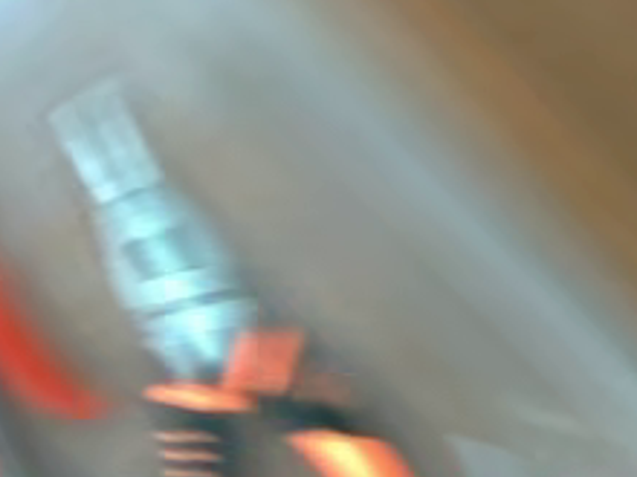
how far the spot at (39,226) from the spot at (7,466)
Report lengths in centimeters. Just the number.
6.0
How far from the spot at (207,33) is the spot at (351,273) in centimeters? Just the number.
7.3
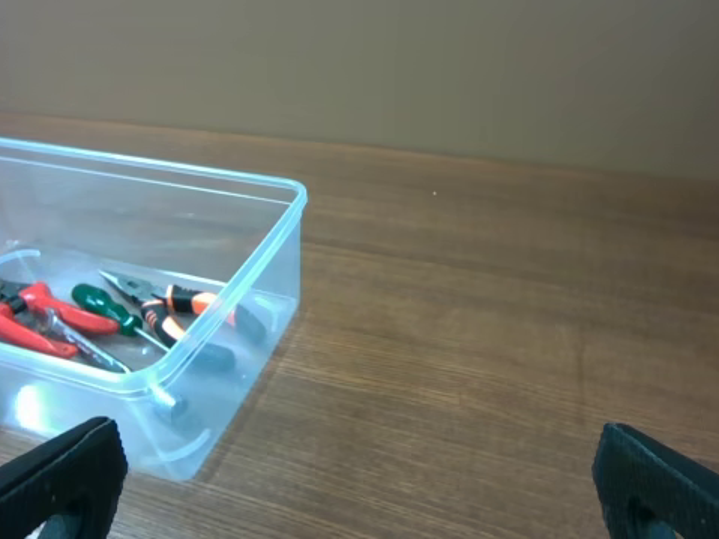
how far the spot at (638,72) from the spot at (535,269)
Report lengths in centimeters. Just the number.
26.6
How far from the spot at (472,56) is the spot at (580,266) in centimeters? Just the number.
26.8
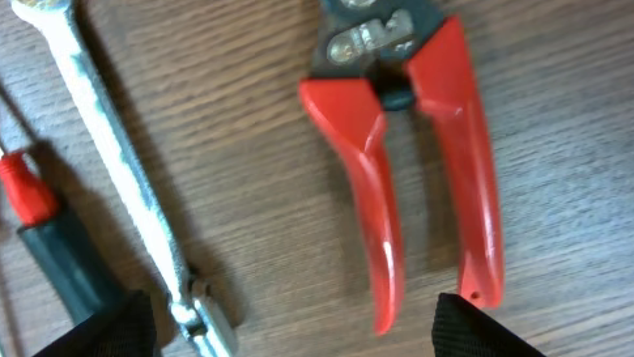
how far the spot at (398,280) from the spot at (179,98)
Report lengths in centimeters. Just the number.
9.5
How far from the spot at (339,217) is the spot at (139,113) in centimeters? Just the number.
7.9
